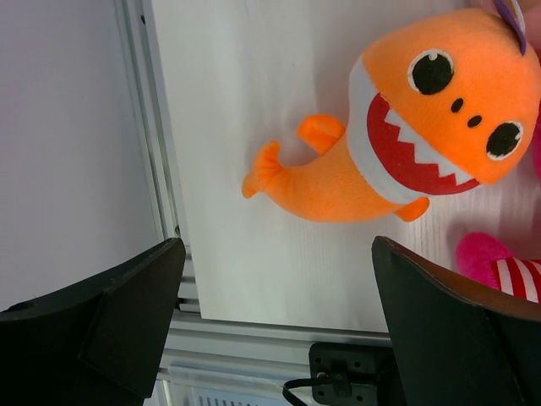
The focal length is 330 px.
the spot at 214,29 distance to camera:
30.7 cm
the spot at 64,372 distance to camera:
6.9 cm
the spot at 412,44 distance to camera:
18.5 cm
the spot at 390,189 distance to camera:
22.1 cm
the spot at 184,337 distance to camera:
40.2 cm
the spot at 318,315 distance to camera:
34.4 cm
